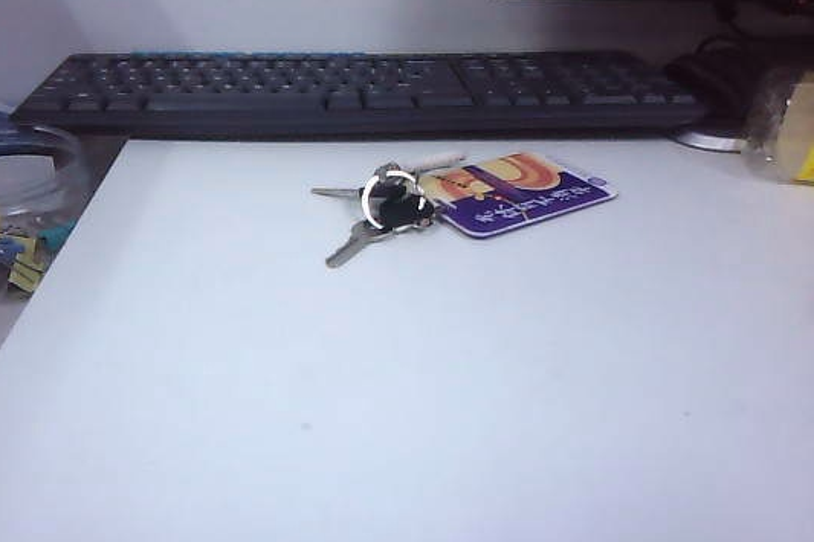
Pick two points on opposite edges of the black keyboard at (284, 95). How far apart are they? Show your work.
Physical size: about 43.2 cm
Opposite edges: (29, 95), (692, 95)
Size in the image = 692 - 29 = 663 px
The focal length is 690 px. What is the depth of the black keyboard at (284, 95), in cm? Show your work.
Depth = focal length * physical size / size in the image = 690 * 43.2 / 663 = 45.0 cm
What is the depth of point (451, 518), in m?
0.214
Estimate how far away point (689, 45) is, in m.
0.557
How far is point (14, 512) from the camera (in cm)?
21.2
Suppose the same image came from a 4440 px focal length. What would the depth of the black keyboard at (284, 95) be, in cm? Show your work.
Depth = focal length * physical size / size in the image = 4440 * 43.2 / 663 = 289.3 cm
